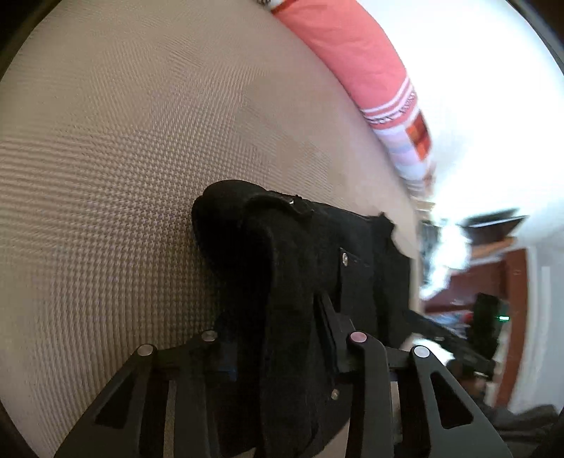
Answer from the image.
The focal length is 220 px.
What's the distance to the spot located at (289, 267) from the camera position?
Answer:
~9.0 cm.
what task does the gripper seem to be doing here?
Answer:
It seems to be handling a crumpled black cloth, maybe to fold or move it.
Estimate depth: the spot at pixel (281, 80).
Answer:
~19.8 cm.
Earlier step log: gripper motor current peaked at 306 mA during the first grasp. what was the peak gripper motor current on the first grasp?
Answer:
It peaked at 306 mA.
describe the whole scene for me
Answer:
Wide, tilted wrist view of a beige textured surface with a crumpled black cloth on it and dark gripper fingers at the bottom. A rolled or folded pink-red fabric with striped ends lies near the top edge. The background on the right is blurry, with white walls and some brown and dark shapes.
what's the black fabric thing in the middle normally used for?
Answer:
Probably wearing, looks like clothing
